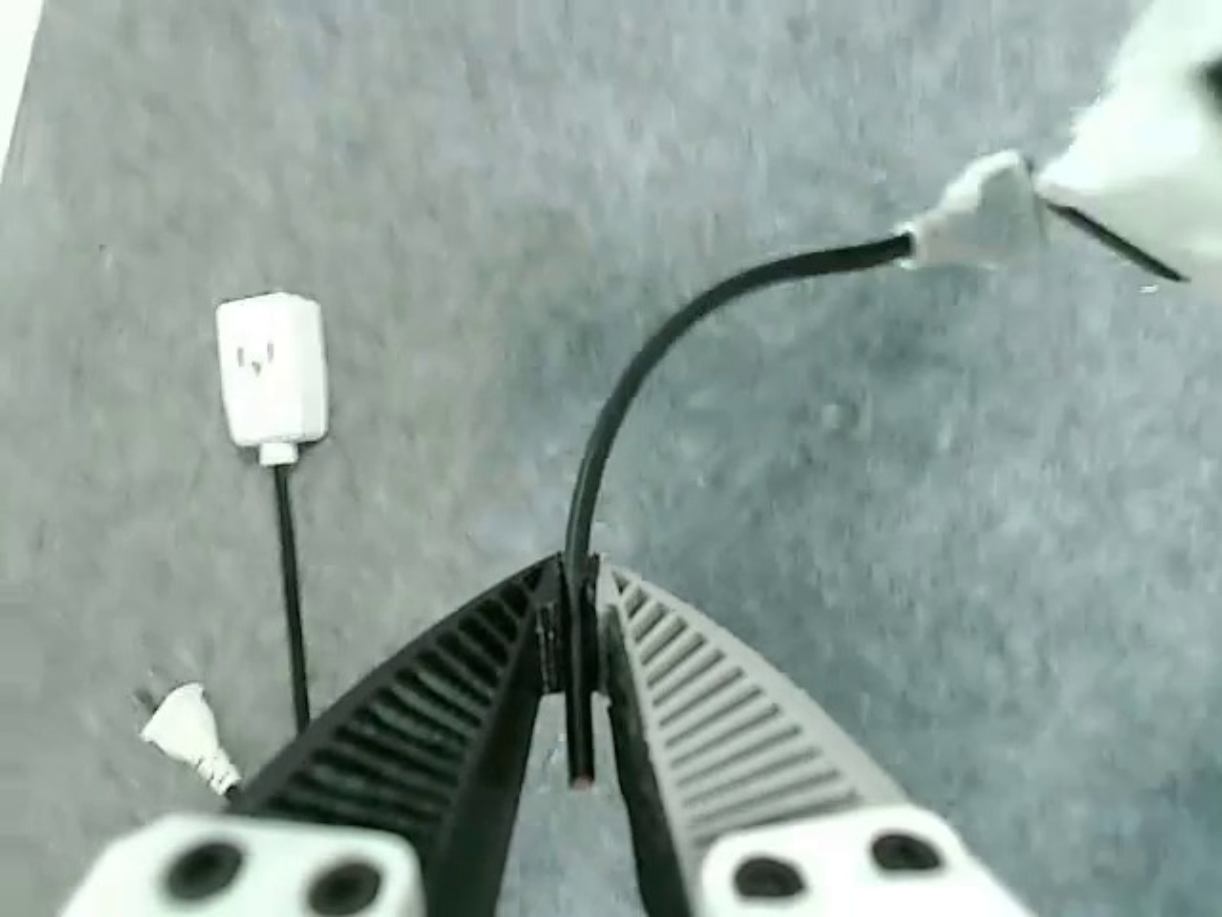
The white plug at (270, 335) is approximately 3.3 centimeters in width.
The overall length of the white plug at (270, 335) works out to 5.5 centimeters.
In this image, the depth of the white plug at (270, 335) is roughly 28.4 centimeters.
